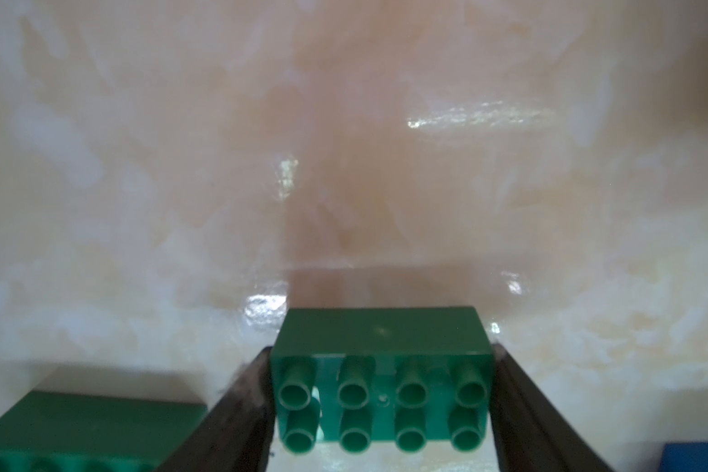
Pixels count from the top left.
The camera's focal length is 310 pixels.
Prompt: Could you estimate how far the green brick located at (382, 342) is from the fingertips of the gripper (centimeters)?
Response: 1.1 cm

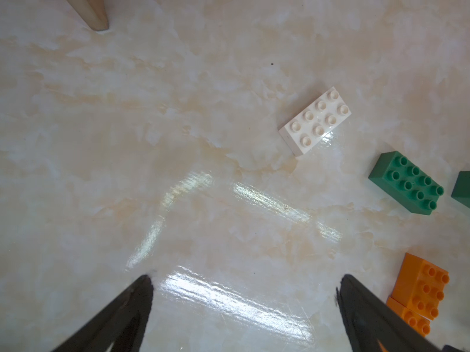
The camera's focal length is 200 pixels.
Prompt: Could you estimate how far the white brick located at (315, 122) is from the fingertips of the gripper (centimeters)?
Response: 14.6 cm

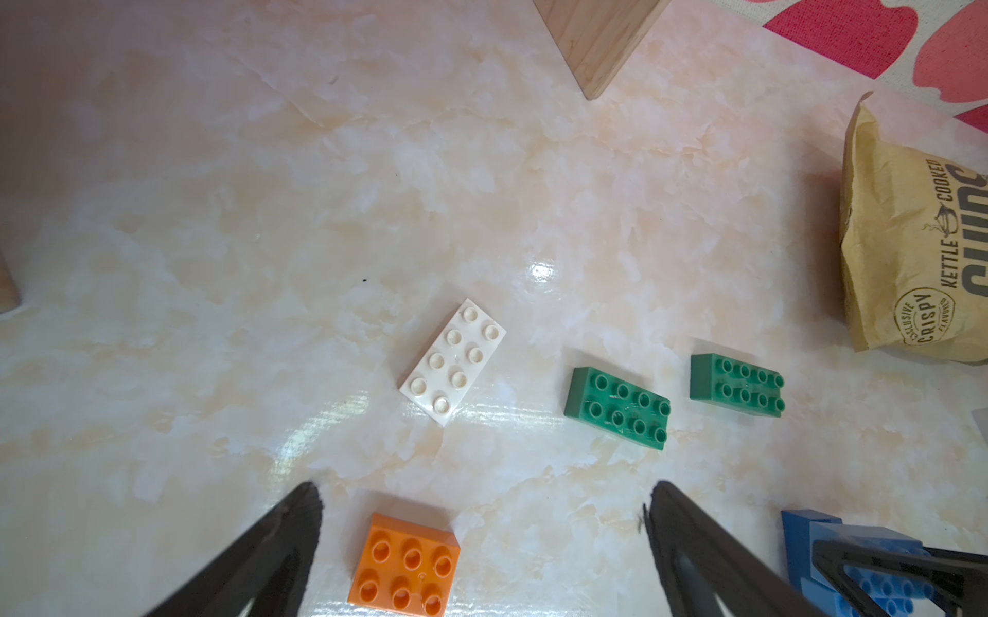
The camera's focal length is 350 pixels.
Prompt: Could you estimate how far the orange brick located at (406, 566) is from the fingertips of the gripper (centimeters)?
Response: 11.3 cm

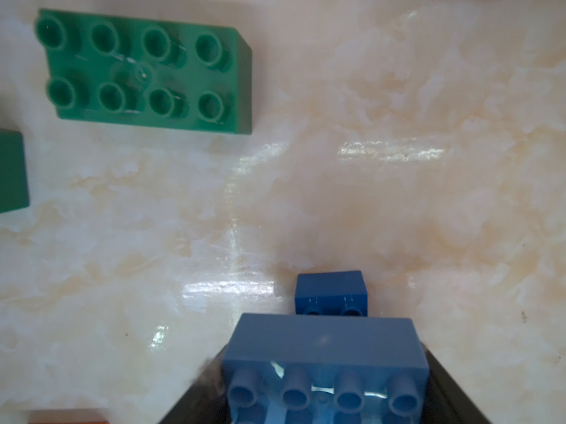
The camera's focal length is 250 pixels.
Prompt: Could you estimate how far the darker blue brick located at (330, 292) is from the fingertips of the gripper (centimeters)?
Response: 2.4 cm

